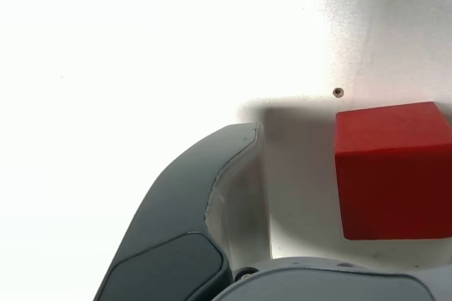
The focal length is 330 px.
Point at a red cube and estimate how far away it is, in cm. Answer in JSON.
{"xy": [396, 154], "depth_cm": 11.0}
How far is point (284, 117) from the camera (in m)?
0.15
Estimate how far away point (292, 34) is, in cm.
13.5
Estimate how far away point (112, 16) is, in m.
0.15
